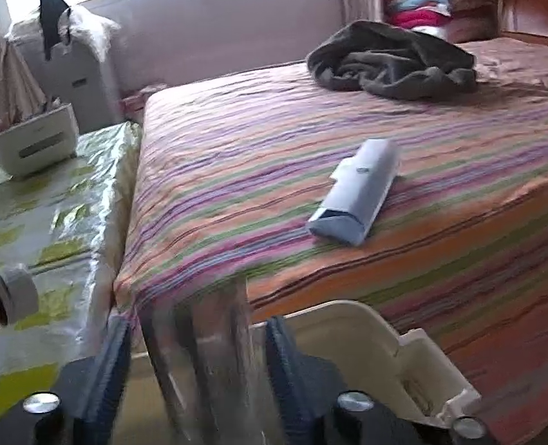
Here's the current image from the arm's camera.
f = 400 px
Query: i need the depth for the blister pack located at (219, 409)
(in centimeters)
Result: roughly 11.7 centimeters
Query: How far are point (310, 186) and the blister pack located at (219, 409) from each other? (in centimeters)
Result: roughly 33.1 centimeters
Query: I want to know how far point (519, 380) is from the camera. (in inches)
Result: roughly 16.3 inches
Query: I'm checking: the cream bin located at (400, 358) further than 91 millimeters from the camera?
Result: yes
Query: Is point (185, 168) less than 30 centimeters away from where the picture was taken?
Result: no
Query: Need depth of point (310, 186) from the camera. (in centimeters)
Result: roughly 42.8 centimeters
